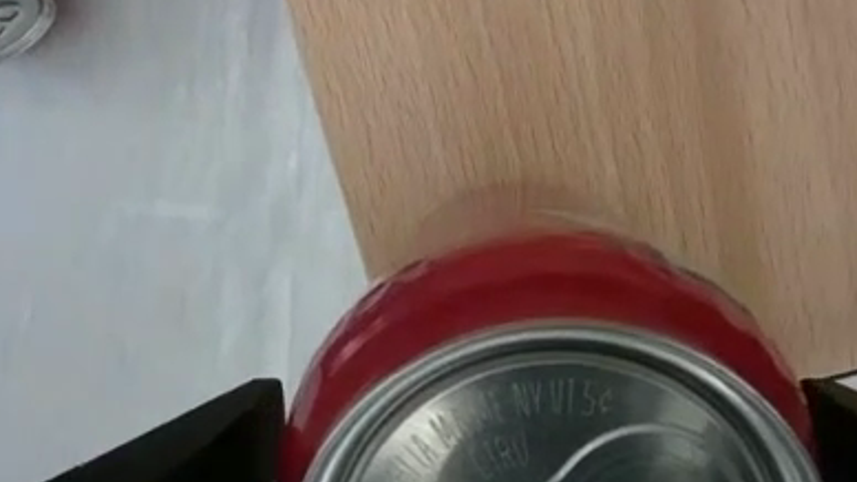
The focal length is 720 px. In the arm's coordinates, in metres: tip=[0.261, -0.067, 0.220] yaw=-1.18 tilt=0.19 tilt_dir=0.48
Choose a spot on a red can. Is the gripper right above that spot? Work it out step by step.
Red can: pixel (559, 476)
Going straight down, the gripper lands at: (531, 408)
Gap right in the image ≈ 0.000 m
Gap up in the image ≈ 0.005 m (as if seen from straight overhead; perspective puts the point's pixel below the landing spot)
Image right, in the arm's axes = (cos(yaw), sin(yaw)) = (cos(-1.18), sin(-1.18)) = (0.381, -0.925)
Image up, in the arm's axes = (-sin(yaw), cos(yaw)) = (0.925, 0.381)
Move = gap right × image right + gap up × image up = 0.000 × (0.381, -0.925) + 0.005 × (0.925, 0.381) = (0.005, 0.002) m
New position = tip + move = (0.261, -0.067) + (0.005, 0.002) = (0.266, -0.065) m
Distance to move = √(0.005² + 0.002²) = 0.005 m
Lined up (within 0.02 m)? 0.005 < 0.02, so yes
